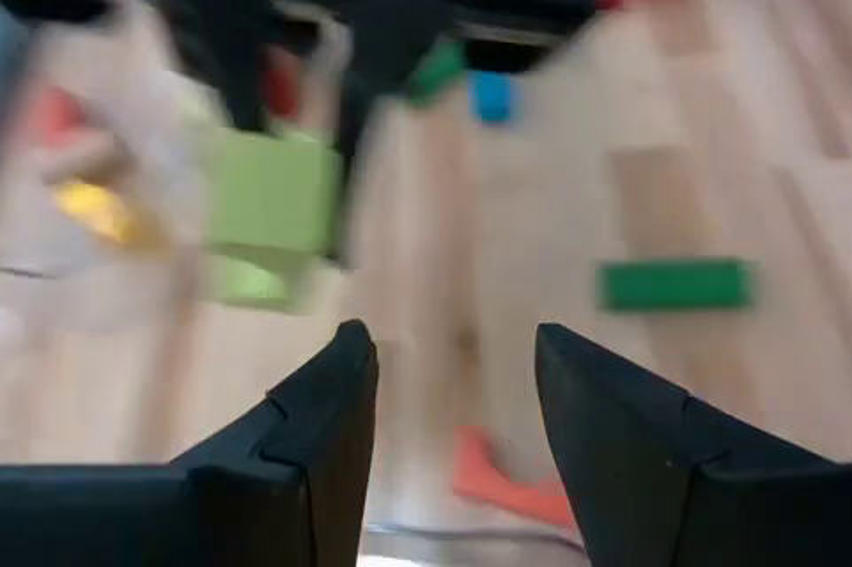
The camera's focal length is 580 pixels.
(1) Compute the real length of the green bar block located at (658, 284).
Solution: ~74mm.
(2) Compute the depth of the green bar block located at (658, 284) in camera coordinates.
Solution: ~301mm.
